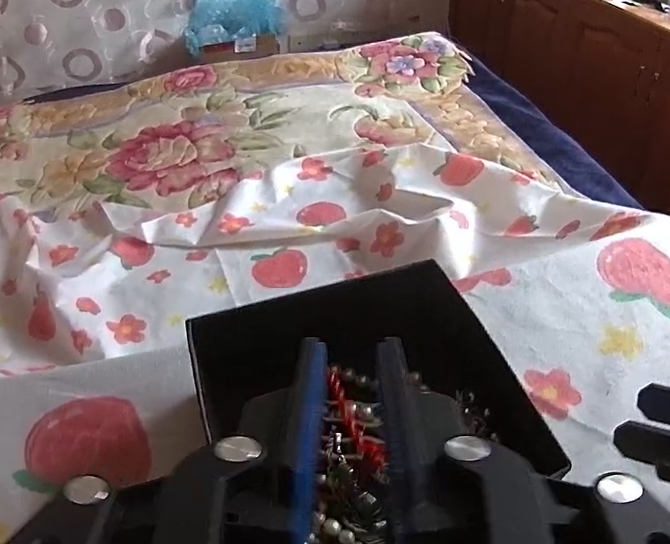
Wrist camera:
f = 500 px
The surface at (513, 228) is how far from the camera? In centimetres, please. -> 62.7
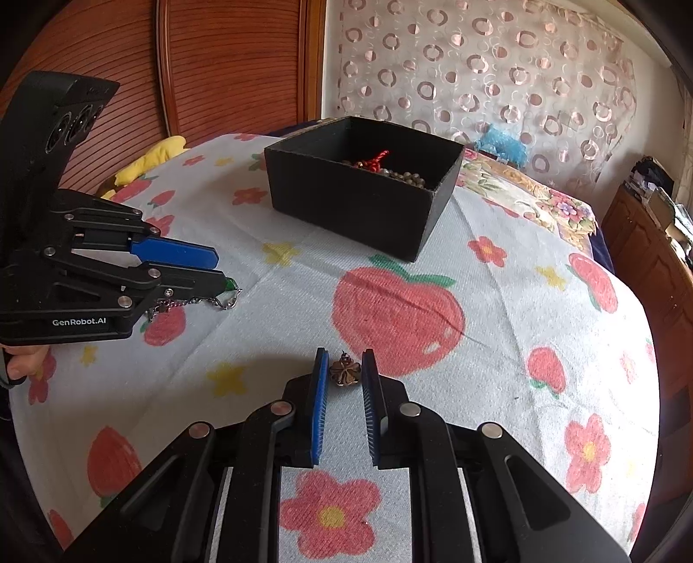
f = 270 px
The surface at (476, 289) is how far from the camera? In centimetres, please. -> 16.3
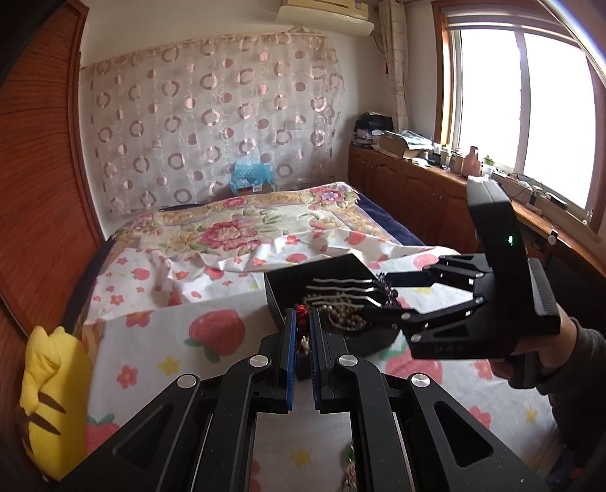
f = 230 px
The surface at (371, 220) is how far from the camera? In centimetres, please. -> 114.5
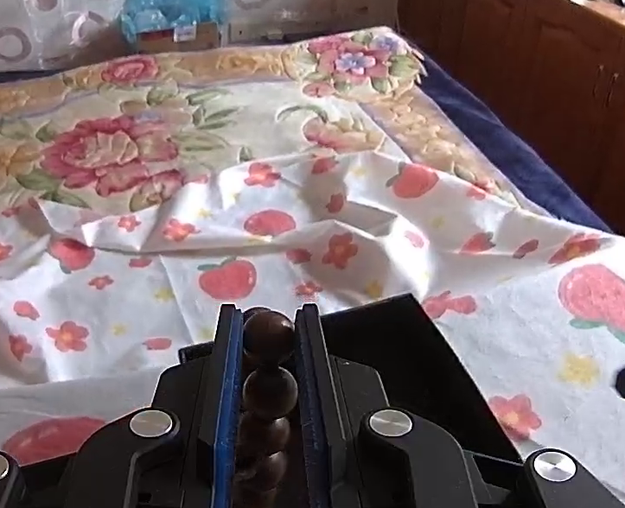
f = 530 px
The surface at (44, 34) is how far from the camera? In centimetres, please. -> 162.2
